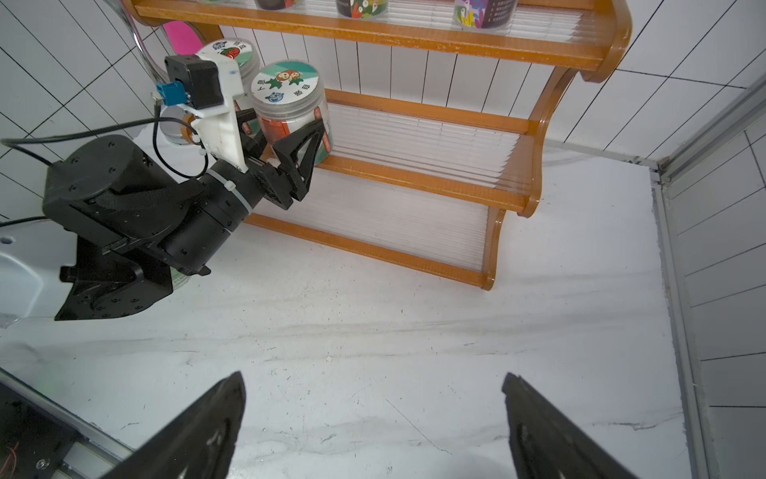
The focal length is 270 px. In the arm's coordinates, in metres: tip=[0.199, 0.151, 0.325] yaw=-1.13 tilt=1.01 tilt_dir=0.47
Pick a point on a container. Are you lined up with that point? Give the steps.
Container: at (288, 88)
Going straight down, the gripper lands at: (383, 410)
Gap right in the image ≈ -0.098 m
Gap up in the image ≈ 0.277 m
Image right, in the arm's axes = (cos(yaw), sin(yaw)) = (cos(-1.13), sin(-1.13)) = (0.427, -0.904)
Image up, in the arm's axes = (-sin(yaw), cos(yaw)) = (0.904, 0.427)
Move = gap right * image right + gap up * image up = -0.098 * (0.427, -0.904) + 0.277 * (0.904, 0.427) = (0.209, 0.207) m
Goal = tip + move = (0.199, 0.151) + (0.209, 0.207) = (0.408, 0.358) m
Length of the move = sqrt(0.209^2 + 0.207^2) = 0.294 m
Lined up (within 0.02 m)? 0.294 >= 0.02, so no
